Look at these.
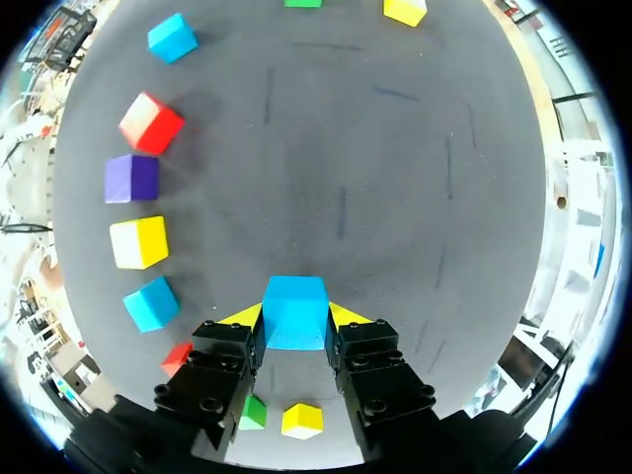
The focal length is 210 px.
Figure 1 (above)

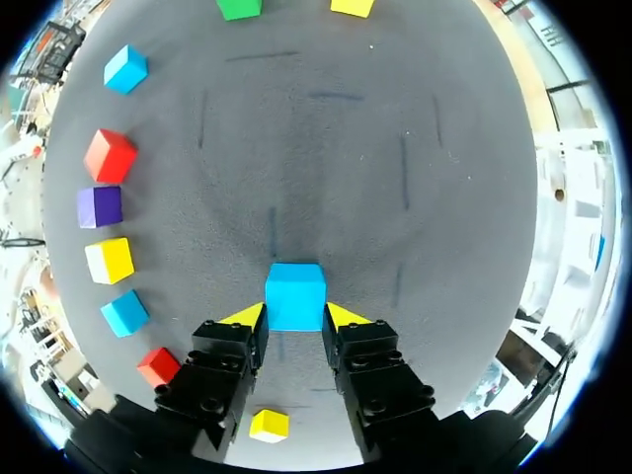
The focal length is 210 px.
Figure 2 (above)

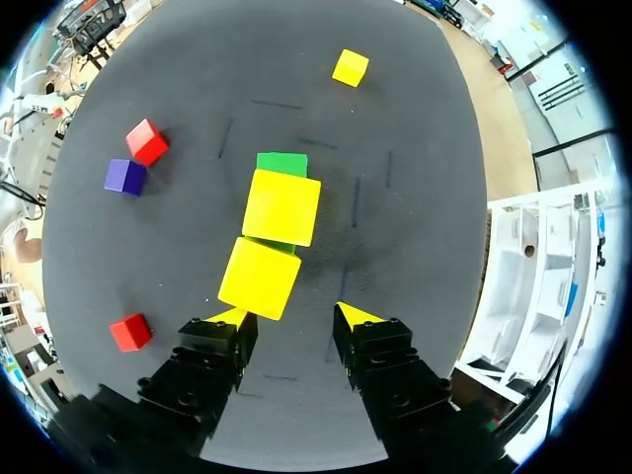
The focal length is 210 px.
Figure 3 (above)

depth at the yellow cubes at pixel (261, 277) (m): 0.09
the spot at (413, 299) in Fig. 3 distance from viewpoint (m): 0.19
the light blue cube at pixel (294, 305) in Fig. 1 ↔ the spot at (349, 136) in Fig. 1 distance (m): 0.10
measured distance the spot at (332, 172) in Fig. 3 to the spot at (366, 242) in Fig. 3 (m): 0.07
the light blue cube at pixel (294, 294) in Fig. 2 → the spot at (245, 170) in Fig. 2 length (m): 0.08
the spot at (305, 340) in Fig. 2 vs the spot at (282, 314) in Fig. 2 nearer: spot at (282, 314) in Fig. 2
